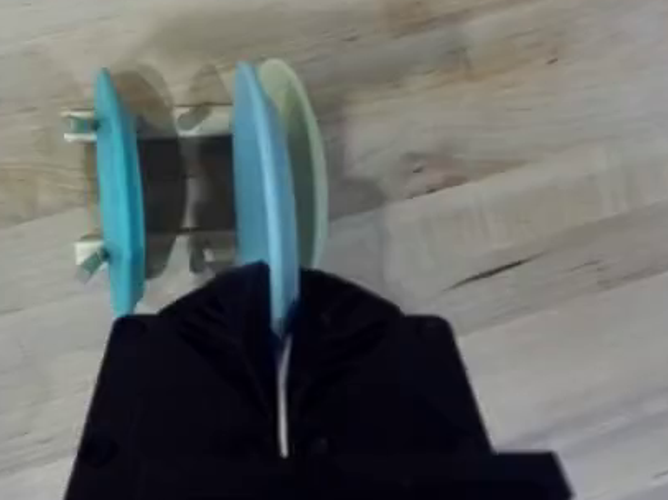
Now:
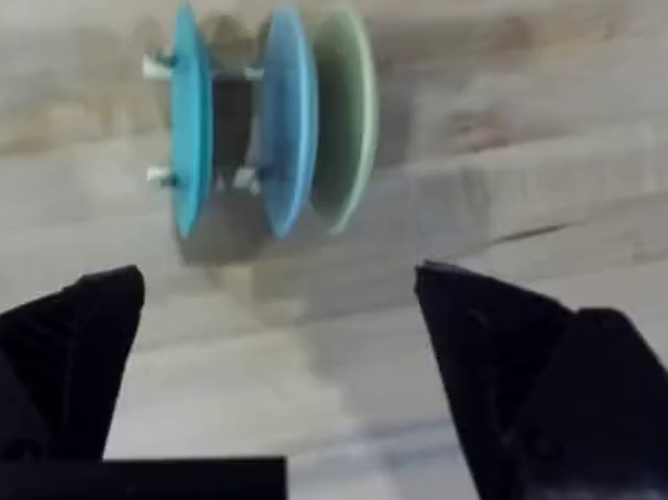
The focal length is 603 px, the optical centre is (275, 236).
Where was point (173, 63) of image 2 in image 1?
[95, 128]
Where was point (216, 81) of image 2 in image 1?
[142, 142]
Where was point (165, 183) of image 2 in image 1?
[100, 258]
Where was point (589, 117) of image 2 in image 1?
[542, 145]
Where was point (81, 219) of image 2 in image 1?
[11, 309]
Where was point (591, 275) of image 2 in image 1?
[559, 306]
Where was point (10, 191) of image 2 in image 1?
out of view
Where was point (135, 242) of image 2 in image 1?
[75, 327]
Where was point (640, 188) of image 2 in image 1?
[599, 212]
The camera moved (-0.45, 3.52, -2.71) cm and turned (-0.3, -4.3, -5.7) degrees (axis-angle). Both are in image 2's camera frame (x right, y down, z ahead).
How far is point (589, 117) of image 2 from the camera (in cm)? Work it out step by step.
Match in image 1: (542, 145)
Lens distortion: small
Corrected for the turn = (542, 145) rotated by (0.3, 4.3, 5.7) degrees = (607, 169)
Disparity in y = 169 - 117 = 52 px
Pixels from centre = 169 - 236 = -67 px
Depth = (focal length · move down - pixels from centre · move ahead) / disparity = (603 · 3.52 - (-67) · (-2.71)) / 52 = (2122.56 - 181.57) / 52 = 1940.99 / 52 = 37.3 cm
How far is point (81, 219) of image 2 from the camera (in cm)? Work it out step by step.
Match in image 1: (11, 309)
Lens distortion: small
Corrected for the turn = (11, 309) rotated by (0.3, 4.3, 5.7) degrees = (58, 280)
Disparity in y = 280 - 219 = 61 px
Pixels from centre = 280 - 236 = 44 px
Depth = (focal length · move down - pixels from centre · move ahead) / disparity = (603 · 3.52 - 44 · (-2.71)) / 61 = (2122.56 - (-119.24)) / 61 = 2241.8 / 61 = 36.8 cm
